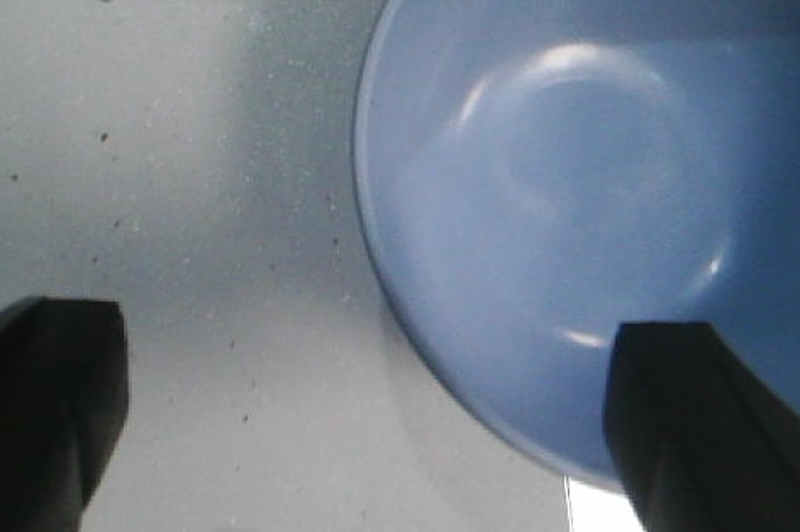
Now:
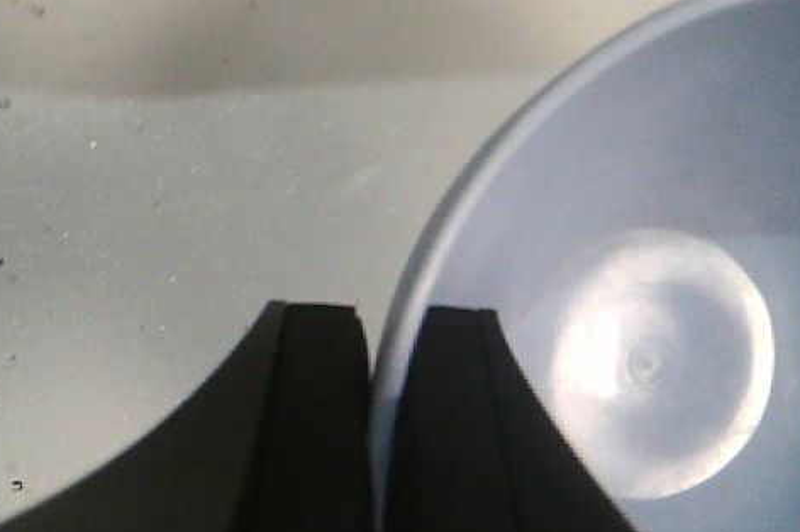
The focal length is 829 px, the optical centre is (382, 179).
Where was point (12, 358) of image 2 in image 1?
[115, 223]
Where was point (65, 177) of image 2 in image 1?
[159, 62]
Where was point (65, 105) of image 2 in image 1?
[158, 0]
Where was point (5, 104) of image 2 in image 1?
out of view
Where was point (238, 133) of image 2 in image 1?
[310, 23]
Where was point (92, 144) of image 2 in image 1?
[182, 34]
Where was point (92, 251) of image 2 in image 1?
[183, 128]
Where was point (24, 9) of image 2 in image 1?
out of view
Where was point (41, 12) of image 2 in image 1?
out of view
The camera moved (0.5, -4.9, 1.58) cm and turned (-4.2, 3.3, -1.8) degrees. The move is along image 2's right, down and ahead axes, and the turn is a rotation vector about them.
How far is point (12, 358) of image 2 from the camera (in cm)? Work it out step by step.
Same point in image 1: (115, 223)
Lens distortion: small
With the camera's turn undone = (115, 223) rotated by (4.2, -3.3, 1.8) degrees = (61, 153)
Disparity in y = 153 - 358 = -205 px
Pixels from centre = 153 - 179 = -26 px
Depth = (focal length * move down - pixels from centre * move ahead) / disparity = (829 * (-4.9) - (-26) * 1.58) / (-205) = (-4062.1 - (-41.08)) / (-205) = -4021.02 / (-205) = 19.6 cm
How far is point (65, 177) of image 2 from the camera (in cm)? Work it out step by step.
Same point in image 1: (159, 62)
Lens distortion: small
With the camera's turn undone = (159, 62) rotated by (4.2, -3.3, 1.8) degrees = (108, -11)
Disparity in y = -11 - 177 = -188 px
Pixels from centre = -11 - 179 = -190 px
Depth = (focal length * move down - pixels from centre * move ahead) / disparity = (829 * (-4.9) - (-190) * 1.58) / (-188) = (-4062.1 - (-300.2)) / (-188) = -3761.9 / (-188) = 20.0 cm
